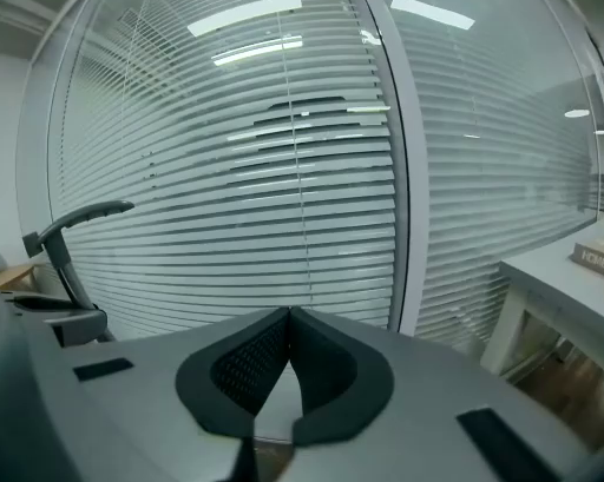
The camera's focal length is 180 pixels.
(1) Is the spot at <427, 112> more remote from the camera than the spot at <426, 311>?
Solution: no
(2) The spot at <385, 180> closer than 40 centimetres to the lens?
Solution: yes
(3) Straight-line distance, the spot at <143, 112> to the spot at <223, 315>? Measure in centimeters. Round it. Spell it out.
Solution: forty-six centimetres
